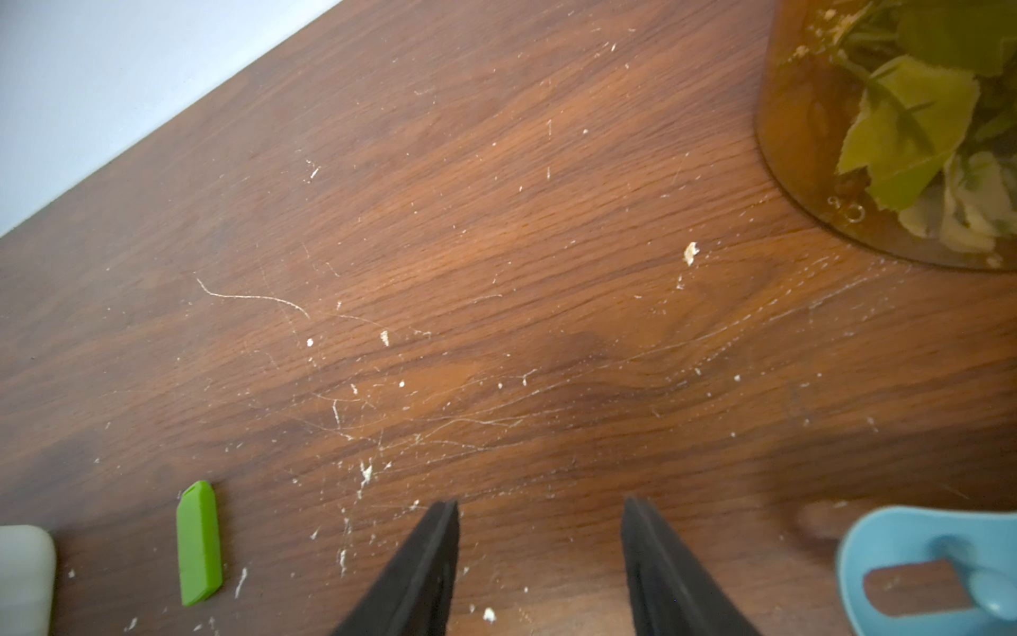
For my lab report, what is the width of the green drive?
2.5 cm
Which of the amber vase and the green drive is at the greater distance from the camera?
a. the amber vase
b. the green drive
b. the green drive
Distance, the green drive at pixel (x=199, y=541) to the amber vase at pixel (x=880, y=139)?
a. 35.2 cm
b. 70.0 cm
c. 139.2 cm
a. 35.2 cm
